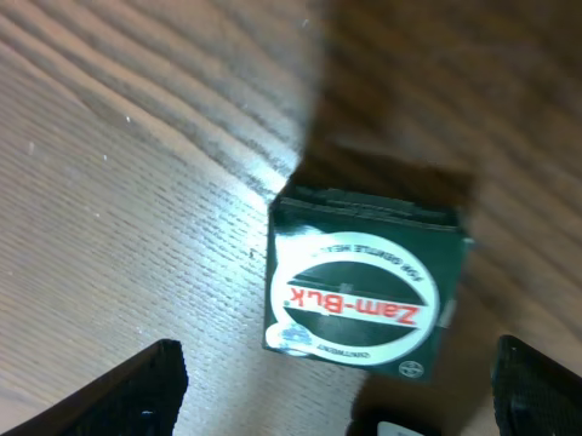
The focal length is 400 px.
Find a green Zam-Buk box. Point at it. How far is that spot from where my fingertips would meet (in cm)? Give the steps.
Where the fingertips would meet: at (323, 358), depth ≈ 9.5 cm
Green Zam-Buk box: at (360, 291), depth ≈ 12.9 cm
Ahead = object depth - fingertip depth = 12.9 - 9.5 = 3.4 cm
Right of the fingertips ≈ 1.2 cm
Down from the fingertips ≈ -1.0 cm
Distance = √(ahead² + right² + down²) = √(3.4² + 1.2² + (-1.0)²) = 3.7 cm
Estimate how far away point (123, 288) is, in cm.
17.8
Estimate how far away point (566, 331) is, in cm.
15.7
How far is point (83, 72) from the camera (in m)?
0.137
